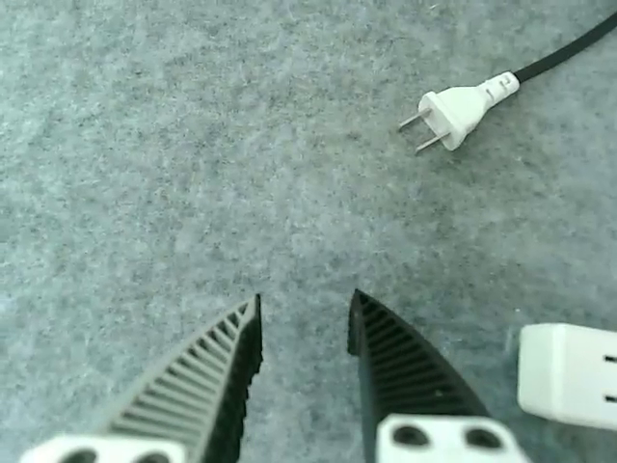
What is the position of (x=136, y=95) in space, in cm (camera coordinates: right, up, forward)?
(-7.6, 5.9, 19.4)

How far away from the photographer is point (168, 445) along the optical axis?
0.074m

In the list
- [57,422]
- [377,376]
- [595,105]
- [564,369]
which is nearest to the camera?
[377,376]

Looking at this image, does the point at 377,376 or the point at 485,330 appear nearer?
the point at 377,376

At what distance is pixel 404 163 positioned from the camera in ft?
0.589

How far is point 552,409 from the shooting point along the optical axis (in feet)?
0.429

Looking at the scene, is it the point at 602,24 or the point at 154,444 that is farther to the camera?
the point at 602,24

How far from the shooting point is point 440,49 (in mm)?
193

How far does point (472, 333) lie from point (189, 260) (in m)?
0.111

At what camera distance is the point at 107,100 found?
194 millimetres

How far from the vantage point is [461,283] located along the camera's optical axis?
166 mm

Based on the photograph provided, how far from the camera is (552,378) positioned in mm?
133

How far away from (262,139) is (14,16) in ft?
0.458

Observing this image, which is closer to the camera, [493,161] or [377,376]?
[377,376]

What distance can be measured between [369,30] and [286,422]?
0.168 m

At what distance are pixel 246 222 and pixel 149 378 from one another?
0.091 metres

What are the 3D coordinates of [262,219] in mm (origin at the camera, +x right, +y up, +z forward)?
(-18, 4, 176)

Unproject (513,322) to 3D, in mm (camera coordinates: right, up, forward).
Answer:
(76, -34, 161)

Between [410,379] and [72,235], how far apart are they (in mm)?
148

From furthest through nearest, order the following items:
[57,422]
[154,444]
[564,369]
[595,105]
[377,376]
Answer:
[595,105], [57,422], [564,369], [377,376], [154,444]

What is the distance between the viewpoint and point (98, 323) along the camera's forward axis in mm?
168

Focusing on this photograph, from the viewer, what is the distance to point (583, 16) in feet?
0.641

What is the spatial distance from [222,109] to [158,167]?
0.037m
